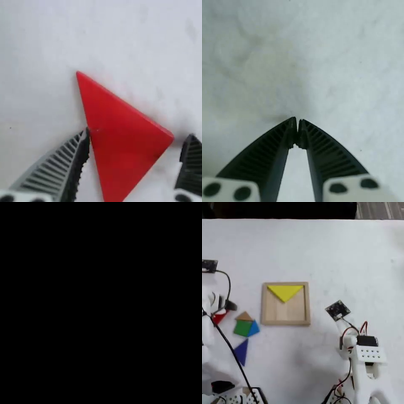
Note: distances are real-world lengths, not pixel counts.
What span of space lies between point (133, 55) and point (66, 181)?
0.08 m

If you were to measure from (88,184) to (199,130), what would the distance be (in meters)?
0.09

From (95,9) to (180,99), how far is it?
0.250 feet

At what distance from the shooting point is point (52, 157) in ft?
0.32

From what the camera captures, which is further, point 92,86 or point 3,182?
point 3,182

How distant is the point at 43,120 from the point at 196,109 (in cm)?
10.1

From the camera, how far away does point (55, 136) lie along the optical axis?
0.428 feet

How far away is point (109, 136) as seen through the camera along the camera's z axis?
0.400ft

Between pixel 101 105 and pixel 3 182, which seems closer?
pixel 101 105

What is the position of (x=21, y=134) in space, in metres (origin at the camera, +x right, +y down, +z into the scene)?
(-0.055, 0.023, 0.131)

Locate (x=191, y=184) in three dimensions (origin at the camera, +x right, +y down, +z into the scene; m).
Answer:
(0.039, 0.036, 0.083)

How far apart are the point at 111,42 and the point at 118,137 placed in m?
0.06

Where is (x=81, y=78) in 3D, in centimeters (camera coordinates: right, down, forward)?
(-1.2, -1.4, 11.5)

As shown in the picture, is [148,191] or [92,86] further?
[148,191]

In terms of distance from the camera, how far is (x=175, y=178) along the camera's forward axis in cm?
13.3

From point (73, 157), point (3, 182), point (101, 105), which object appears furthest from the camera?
point (3, 182)

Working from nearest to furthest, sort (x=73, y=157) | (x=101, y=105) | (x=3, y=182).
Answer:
1. (x=73, y=157)
2. (x=101, y=105)
3. (x=3, y=182)

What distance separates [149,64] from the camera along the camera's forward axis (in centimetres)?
11.8

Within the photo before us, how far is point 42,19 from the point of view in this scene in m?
0.12

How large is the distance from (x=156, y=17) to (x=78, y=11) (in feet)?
0.15

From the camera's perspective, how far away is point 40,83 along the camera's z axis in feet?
0.40

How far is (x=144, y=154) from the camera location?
12.1cm

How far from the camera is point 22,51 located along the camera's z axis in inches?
4.71
